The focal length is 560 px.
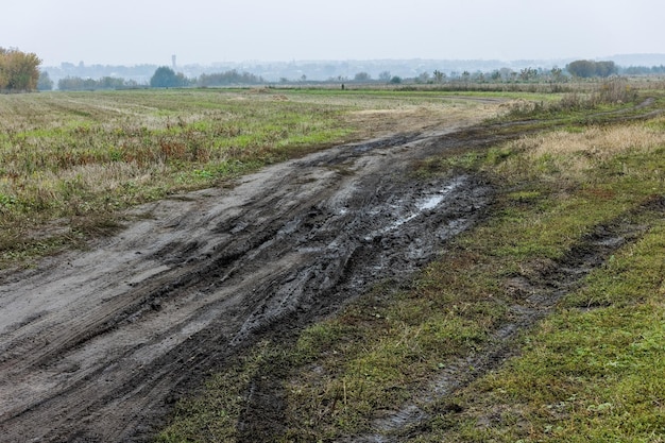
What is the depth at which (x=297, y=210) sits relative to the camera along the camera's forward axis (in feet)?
36.7

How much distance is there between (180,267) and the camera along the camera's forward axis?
26.5 ft

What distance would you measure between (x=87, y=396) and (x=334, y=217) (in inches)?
254

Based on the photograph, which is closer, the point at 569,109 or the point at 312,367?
the point at 312,367

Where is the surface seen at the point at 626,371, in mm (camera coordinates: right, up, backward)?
(2541, -1296, -4848)

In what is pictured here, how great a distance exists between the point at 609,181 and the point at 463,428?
32.8 ft

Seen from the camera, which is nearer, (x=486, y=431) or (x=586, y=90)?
(x=486, y=431)

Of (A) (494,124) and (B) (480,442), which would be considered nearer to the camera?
(B) (480,442)

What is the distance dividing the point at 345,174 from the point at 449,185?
278cm

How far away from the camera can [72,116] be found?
37094 mm

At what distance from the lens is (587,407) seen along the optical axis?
4375mm

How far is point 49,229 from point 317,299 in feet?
17.9

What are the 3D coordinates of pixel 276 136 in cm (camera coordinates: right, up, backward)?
(-221, 337, -2220)

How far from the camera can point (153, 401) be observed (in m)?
4.84

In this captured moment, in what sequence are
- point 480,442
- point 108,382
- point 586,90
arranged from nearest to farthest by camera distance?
1. point 480,442
2. point 108,382
3. point 586,90

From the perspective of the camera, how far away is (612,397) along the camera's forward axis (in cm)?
445

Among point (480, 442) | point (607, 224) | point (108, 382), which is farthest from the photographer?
point (607, 224)

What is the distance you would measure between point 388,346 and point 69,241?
19.8 ft

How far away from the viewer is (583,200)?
1101 centimetres

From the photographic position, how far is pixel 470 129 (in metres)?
24.0

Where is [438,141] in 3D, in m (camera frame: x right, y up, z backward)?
(3.83, 2.89, -20.33)

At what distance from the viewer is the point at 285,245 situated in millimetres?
9078

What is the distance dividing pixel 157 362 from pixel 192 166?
430 inches
